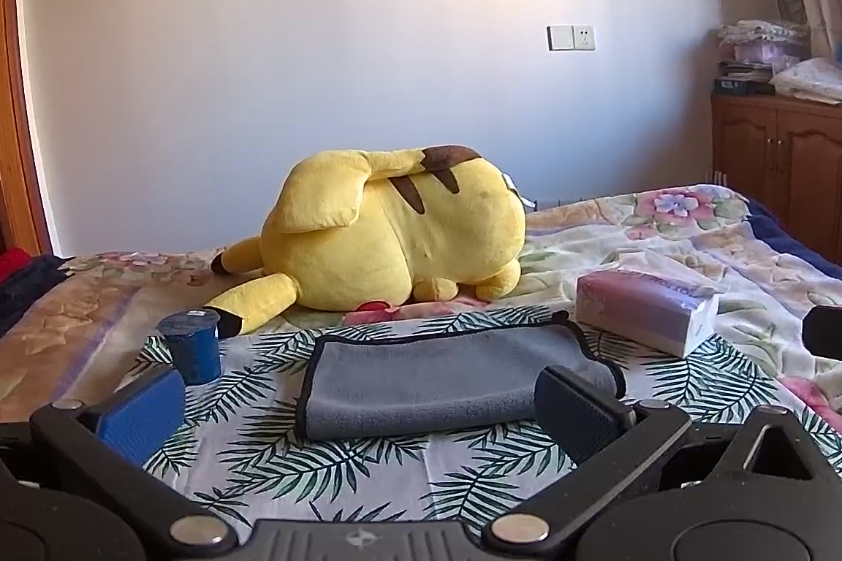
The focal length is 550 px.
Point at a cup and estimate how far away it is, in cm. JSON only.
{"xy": [191, 342], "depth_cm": 53.9}
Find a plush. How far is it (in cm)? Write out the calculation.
Pixel: (395, 228)
Endpoints: (351, 150), (372, 301)
Span in pixels = √((372 − 351)² + (301 − 150)²) = 152 px
True span ≈ 21.5 cm
Depth = focal length × true span / span in pixels = 550 × 21.5 / 152 = 77.8 cm
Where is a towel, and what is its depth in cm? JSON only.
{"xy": [446, 378], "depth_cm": 51.2}
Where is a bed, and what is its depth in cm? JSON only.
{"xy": [745, 250], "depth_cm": 80.5}
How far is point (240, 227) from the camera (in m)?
1.837
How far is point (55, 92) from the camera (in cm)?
167.9
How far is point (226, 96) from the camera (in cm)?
170.6
